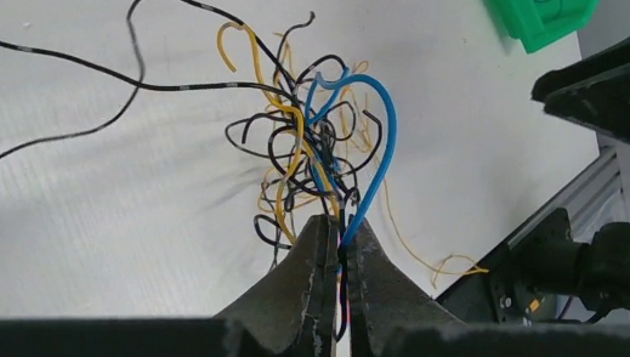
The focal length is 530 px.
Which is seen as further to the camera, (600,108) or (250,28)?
(250,28)

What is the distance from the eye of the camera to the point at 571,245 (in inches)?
22.73

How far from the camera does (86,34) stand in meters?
0.310

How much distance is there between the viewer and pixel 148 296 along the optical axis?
331 mm

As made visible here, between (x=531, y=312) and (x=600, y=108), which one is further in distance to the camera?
(x=531, y=312)

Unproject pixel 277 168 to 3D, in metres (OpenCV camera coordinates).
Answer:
(-0.027, -0.008, 0.390)

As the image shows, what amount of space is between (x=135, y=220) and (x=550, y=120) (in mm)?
543

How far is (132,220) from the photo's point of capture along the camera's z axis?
32.6cm

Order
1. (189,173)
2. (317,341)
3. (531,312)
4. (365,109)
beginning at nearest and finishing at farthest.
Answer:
(317,341) → (189,173) → (365,109) → (531,312)

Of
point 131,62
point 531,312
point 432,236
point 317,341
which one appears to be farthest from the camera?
point 531,312

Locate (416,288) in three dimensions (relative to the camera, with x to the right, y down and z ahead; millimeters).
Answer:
(18, 19, 91)

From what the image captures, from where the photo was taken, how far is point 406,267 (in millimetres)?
478

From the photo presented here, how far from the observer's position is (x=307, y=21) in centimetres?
41.2

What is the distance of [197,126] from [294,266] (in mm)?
265

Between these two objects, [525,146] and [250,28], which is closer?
[250,28]

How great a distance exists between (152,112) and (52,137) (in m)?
0.059

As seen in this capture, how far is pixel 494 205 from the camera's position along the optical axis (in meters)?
0.573

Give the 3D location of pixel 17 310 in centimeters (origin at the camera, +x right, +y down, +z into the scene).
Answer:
(-15.6, 6.9, 28.8)

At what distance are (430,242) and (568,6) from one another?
33.2 centimetres

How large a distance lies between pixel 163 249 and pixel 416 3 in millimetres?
328

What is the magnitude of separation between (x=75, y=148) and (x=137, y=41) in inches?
2.97

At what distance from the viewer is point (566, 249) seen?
57.5cm

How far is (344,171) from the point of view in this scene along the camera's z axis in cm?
43.0
